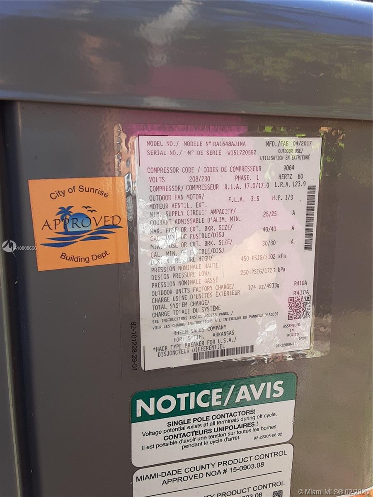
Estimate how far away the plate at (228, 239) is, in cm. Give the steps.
Edge pixels: (225, 136), (225, 360)
Physical size ≈ 12.2 cm
Size in the image = 360 - 136 = 224 px
Focal length ≈ 390 px
Distance = focal length · physical size / size in the image = 390 · 12.2 / 224 = 21.2 cm
